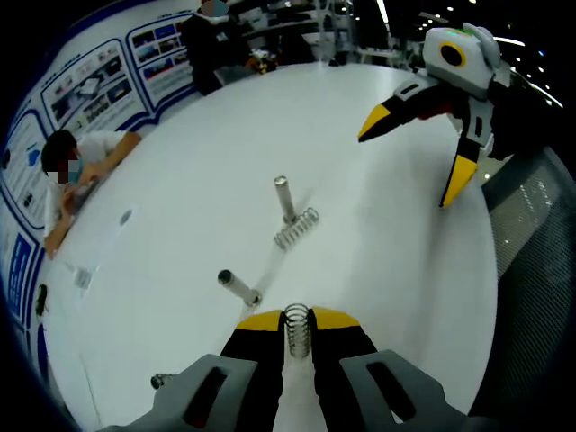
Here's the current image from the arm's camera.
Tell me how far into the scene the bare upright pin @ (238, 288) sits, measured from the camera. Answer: 4.9 inches.
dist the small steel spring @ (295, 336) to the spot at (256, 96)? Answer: 27.5 inches.
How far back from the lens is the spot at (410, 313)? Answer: 5.0 inches.
